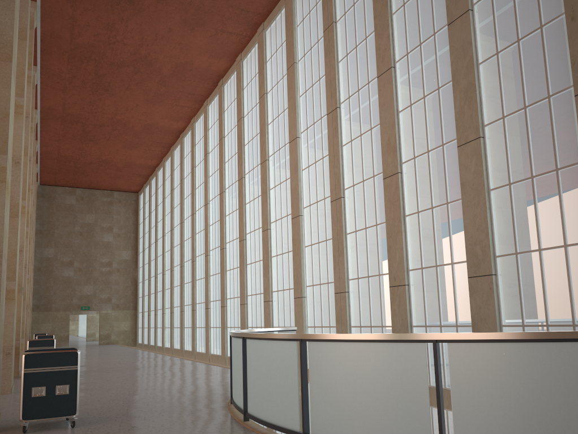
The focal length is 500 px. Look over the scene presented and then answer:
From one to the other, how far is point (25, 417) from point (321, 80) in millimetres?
16216

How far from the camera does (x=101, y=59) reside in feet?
97.6

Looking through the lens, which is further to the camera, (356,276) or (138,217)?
(138,217)

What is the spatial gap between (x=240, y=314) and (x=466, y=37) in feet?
60.2

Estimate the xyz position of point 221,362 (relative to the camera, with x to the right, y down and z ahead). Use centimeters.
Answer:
(-410, 876, 2973)

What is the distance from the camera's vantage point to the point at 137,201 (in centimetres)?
5886

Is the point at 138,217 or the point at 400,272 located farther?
the point at 138,217

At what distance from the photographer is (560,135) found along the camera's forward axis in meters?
11.0

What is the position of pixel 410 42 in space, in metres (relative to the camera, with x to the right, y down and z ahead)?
(3.76, -5.38, 15.93)

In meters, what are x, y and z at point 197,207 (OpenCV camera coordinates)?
(-6.61, -0.66, 36.43)

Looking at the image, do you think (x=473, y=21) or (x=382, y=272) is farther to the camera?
(x=382, y=272)

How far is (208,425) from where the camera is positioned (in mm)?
9554

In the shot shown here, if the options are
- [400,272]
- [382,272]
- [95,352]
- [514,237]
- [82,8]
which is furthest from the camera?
[95,352]

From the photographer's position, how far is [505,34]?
1261 centimetres

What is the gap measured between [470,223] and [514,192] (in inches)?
54.7

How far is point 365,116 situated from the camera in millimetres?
17856

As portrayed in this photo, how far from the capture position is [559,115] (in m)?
11.1

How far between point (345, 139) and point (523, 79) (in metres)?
7.78

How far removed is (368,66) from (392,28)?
5.08 ft

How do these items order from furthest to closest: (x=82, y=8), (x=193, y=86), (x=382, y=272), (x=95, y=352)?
(x=95, y=352), (x=193, y=86), (x=82, y=8), (x=382, y=272)

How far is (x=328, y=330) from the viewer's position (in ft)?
62.7

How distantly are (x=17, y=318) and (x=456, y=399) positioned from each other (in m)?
20.8

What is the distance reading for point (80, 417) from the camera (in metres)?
10.9
